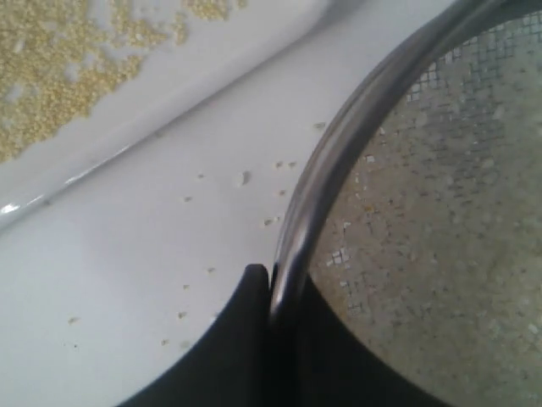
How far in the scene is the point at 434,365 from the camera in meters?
0.133

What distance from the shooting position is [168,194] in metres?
0.142

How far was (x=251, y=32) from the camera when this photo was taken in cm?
13.8

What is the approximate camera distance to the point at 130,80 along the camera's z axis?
133 mm

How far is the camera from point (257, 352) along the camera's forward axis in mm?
75

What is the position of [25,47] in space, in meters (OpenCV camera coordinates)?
(-0.074, -0.042, 0.128)

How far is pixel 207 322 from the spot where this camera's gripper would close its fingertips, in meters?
0.041

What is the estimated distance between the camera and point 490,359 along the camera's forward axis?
0.134 meters

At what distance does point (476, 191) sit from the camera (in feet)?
0.424

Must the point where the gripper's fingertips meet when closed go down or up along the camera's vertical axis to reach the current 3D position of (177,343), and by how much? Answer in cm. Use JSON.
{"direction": "down", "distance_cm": 2.4}

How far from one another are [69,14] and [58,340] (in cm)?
10.6

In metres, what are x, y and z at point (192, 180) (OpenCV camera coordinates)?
(-0.026, -0.001, 0.143)

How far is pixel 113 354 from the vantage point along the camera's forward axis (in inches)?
5.70

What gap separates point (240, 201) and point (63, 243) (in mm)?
60

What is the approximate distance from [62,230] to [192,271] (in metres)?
0.045

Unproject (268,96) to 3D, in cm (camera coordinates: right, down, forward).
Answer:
(-0.1, -3.0, 14.3)

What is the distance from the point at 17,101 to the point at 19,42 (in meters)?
0.017

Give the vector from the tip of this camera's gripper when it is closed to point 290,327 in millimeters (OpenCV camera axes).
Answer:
(3, -1, -29)

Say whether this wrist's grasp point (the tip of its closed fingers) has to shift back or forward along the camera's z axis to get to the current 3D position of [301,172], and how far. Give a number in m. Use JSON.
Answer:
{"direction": "forward", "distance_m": 0.026}

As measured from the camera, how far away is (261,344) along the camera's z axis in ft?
0.259

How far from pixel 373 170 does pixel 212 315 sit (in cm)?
7.6

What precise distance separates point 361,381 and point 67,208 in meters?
0.111
